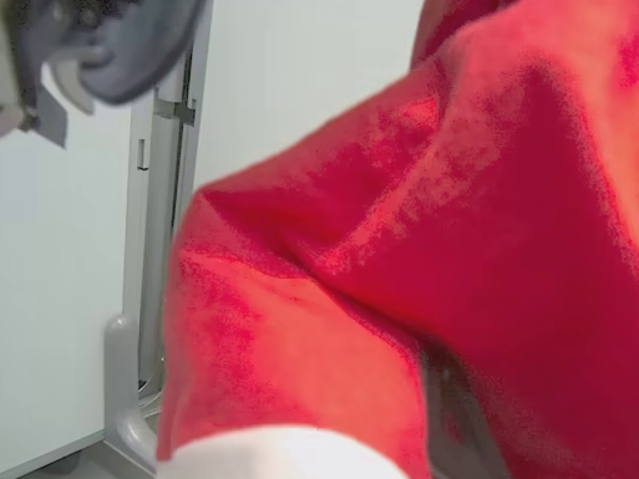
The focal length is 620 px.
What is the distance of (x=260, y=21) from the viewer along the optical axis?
0.80m

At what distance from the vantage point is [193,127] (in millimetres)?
890

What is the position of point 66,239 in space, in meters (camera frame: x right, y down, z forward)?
(-0.285, 0.004, 0.743)

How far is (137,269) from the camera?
837 millimetres

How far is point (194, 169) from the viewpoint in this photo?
90.0 cm

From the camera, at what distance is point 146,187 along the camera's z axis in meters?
0.81

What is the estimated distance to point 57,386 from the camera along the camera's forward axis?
790 mm

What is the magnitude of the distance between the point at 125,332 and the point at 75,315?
0.07 meters

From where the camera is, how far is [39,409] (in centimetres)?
77.9

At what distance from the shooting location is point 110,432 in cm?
86.0

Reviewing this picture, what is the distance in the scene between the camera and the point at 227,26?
2.732 ft

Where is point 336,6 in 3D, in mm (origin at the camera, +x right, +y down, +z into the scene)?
(22, -250, 730)

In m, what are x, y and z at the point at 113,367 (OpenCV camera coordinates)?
(-0.275, 0.173, 0.837)
